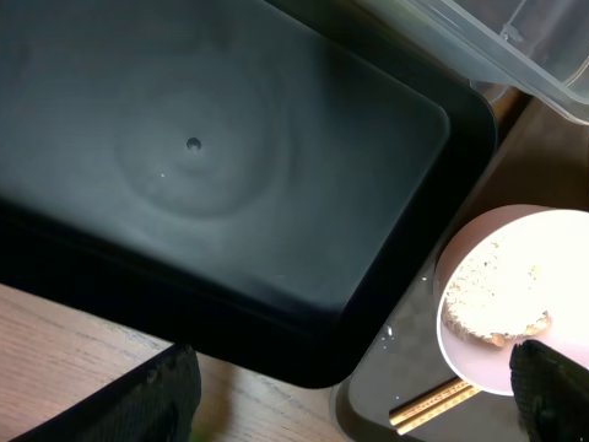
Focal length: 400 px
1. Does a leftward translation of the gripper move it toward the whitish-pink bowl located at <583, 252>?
no
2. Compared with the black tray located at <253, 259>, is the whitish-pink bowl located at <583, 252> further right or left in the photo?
right
